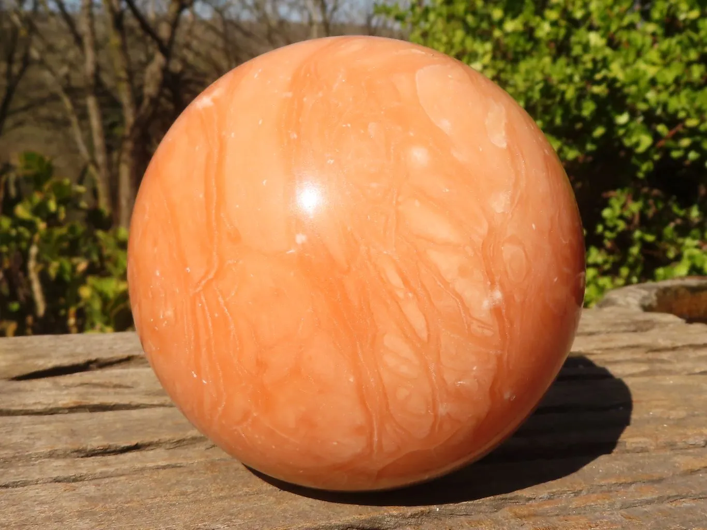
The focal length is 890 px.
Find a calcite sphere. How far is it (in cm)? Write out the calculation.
Position in the image: (354, 263)
Edge pixels: (170, 129), (538, 400)
Apparent size = sqrt((538 - 170)^2 + (400 - 129)^2) = 457 px
True size ≈ 11.0 cm
Depth = focal length * true size / apparent size = 890 * 11.0 / 457 = 21.4 cm
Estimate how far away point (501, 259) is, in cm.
21.3
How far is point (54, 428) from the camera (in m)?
0.271
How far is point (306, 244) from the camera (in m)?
0.208
